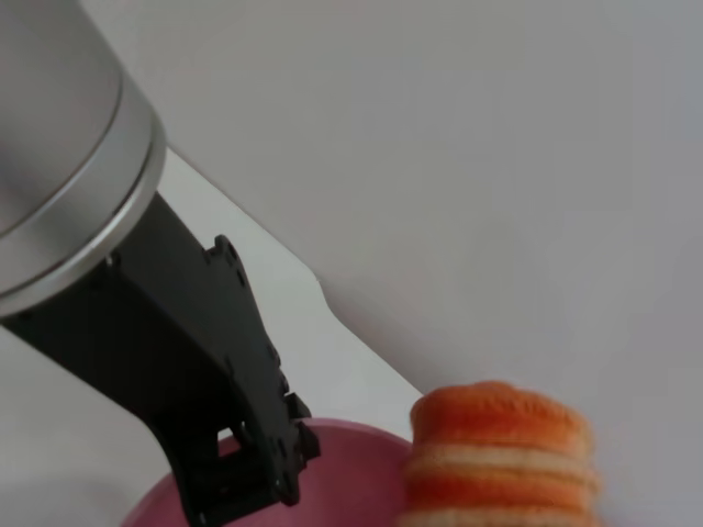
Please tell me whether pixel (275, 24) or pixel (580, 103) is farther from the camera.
pixel (275, 24)
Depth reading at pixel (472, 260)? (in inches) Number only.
17.5
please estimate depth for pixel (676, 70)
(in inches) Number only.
12.8
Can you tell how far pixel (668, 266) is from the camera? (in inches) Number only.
14.4
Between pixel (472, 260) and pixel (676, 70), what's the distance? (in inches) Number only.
6.6
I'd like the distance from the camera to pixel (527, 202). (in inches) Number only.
15.9
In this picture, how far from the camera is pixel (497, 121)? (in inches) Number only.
15.5
